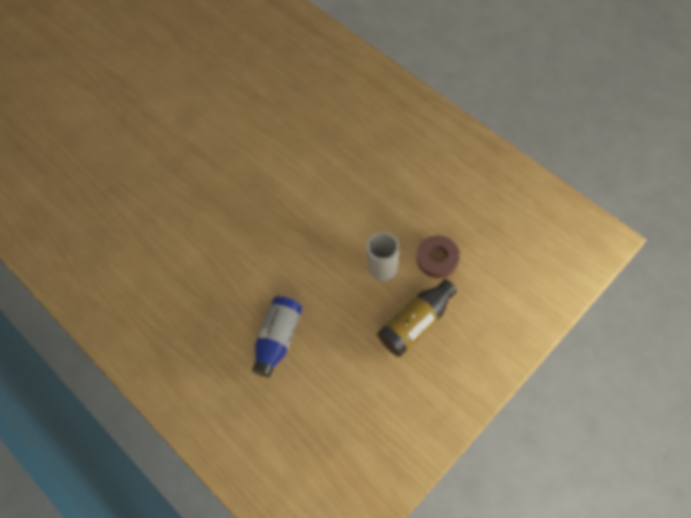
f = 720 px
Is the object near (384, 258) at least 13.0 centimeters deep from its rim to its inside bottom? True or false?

False

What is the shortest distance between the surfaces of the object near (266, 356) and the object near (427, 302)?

12.2 centimeters

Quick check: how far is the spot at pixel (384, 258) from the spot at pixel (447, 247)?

10.4 centimeters

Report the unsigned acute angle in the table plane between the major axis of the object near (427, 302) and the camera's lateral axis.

44°

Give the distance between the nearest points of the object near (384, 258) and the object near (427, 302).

5.7 centimeters

